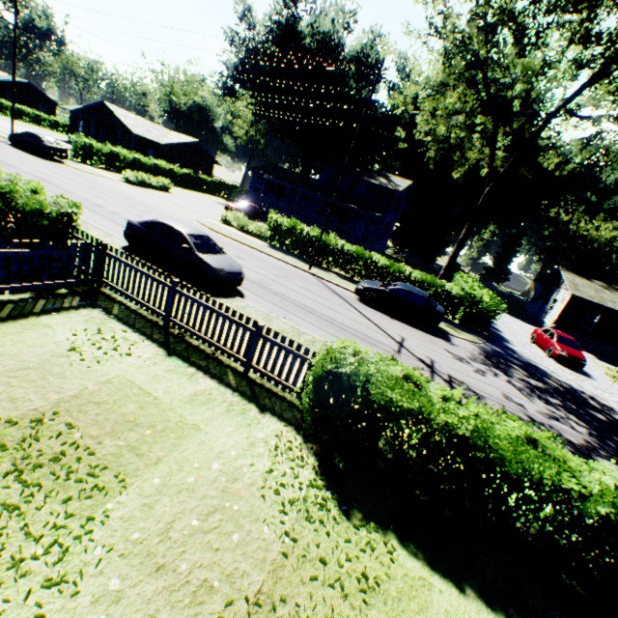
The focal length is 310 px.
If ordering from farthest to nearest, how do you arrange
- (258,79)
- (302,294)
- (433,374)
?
(258,79)
(302,294)
(433,374)

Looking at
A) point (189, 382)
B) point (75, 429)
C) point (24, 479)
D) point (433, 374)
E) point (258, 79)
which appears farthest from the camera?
point (258, 79)

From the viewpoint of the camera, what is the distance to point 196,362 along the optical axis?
6.92m

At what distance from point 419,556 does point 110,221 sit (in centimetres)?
1731

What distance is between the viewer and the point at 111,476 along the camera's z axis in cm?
403

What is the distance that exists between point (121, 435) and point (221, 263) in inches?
295

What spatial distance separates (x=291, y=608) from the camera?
3391mm

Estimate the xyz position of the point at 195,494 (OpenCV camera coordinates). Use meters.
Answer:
(-1.54, 2.52, 4.18)

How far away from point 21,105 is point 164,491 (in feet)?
281

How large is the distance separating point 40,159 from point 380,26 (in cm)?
6415

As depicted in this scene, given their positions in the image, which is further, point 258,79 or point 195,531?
point 258,79

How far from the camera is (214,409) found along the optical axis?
577 cm

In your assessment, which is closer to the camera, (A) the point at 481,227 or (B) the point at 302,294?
(B) the point at 302,294

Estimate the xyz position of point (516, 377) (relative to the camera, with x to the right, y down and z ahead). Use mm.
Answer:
(9437, 3102, 14078)

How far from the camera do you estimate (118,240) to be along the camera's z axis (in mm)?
12430

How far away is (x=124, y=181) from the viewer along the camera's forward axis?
29.2 metres

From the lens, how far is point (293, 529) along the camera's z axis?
165 inches

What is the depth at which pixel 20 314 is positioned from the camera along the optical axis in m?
6.40

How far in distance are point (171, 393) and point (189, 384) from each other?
443 mm

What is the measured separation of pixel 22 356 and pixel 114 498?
3.38m

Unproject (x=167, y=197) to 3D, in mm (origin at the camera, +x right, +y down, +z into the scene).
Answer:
(-13291, -10478, 29031)

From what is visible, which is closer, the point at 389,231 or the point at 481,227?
the point at 389,231

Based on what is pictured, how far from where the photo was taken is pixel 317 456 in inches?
217
